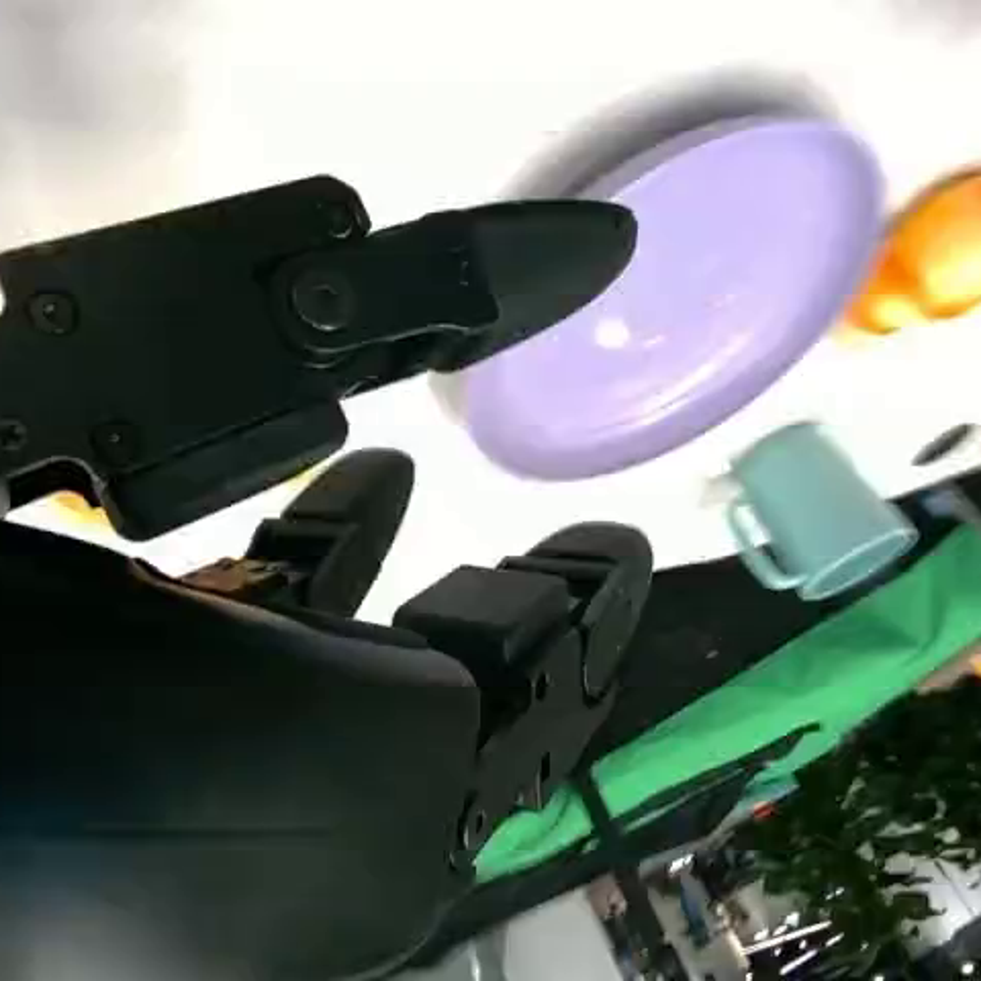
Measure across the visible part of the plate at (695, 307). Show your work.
True span ≈ 18.5 cm
Edges: (548, 479), (817, 121)
Span in pixels = √((817 - 548)² + (479 - 121)²) = 448 px
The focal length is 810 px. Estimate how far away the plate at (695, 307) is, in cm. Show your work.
Distance = focal length × true span / span in pixels = 810 × 18.5 / 448 = 33.4 cm
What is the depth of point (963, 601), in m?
1.04
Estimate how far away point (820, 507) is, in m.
0.50
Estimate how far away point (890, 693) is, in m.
1.19
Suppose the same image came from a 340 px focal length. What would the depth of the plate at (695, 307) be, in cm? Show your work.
Distance = focal length × true span / span in pixels = 340 × 18.5 / 448 = 14.0 cm
